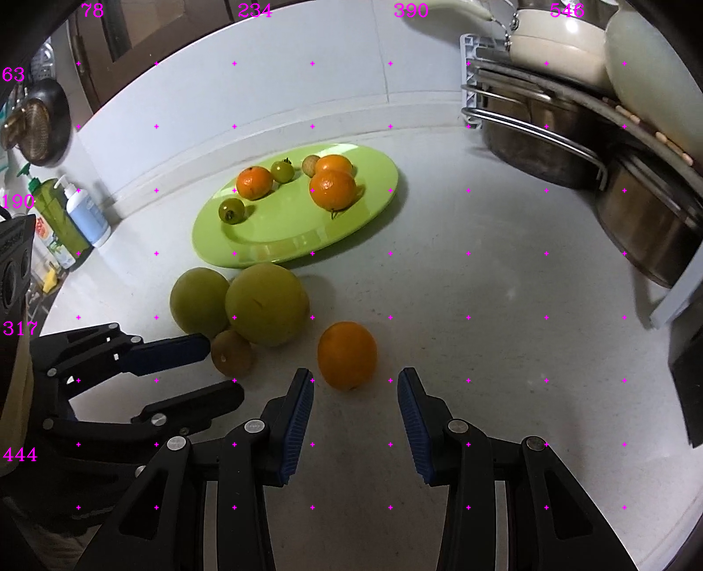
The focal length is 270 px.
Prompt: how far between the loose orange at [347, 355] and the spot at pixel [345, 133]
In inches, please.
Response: 14.9in

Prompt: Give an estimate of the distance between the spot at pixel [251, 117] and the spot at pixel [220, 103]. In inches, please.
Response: 2.4in

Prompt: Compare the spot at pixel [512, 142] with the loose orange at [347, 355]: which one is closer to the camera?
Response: The loose orange at [347, 355]

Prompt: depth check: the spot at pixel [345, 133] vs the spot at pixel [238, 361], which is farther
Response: The spot at pixel [345, 133]

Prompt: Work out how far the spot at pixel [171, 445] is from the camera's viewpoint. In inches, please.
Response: 2.4in

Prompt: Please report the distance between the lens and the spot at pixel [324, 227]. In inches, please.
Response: 8.5in

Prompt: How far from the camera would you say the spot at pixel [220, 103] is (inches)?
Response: 12.0in

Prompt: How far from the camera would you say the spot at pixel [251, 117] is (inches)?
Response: 13.3in

